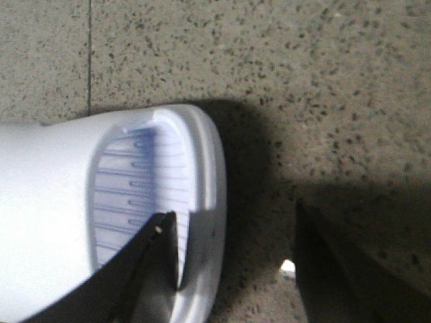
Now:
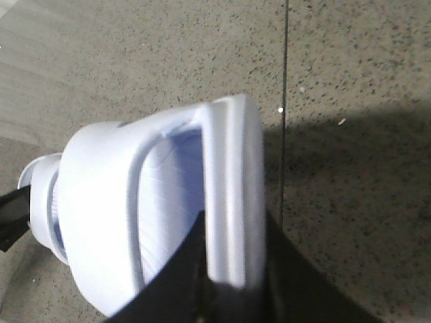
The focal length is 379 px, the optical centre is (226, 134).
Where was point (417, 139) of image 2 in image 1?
hidden
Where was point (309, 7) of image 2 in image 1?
[110, 58]
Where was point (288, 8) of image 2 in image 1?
[90, 53]
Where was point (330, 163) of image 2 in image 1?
hidden
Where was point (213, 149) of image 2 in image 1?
moved
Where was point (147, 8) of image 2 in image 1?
out of view
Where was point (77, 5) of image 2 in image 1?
out of view
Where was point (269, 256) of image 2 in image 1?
on the gripper
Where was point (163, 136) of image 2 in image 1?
moved
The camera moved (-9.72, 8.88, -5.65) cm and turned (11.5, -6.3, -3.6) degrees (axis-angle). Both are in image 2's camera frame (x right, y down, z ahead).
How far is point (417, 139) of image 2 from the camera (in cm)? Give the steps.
Match in image 1: hidden, so can't triangulate
Depth ≈ 19.8 cm
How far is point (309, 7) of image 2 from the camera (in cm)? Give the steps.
Match in image 1: (110, 58)
Lens distortion: small
Without the rotation = (110, 58) rotated by (-11.5, 6.3, 3.6) degrees = (159, 131)
Parallax in x = 159 − 309 = -150 px
Pixels from centre = 159 − 226 = -67 px
Depth = (focal length × move right − pixels from centre × move ahead) / parallax = (379 × (-9.72) − (-67) × (-5.65)) / (-150) = (-3683.88 − 378.55) / (-150) = -4062.43 / (-150) = 27.1 cm
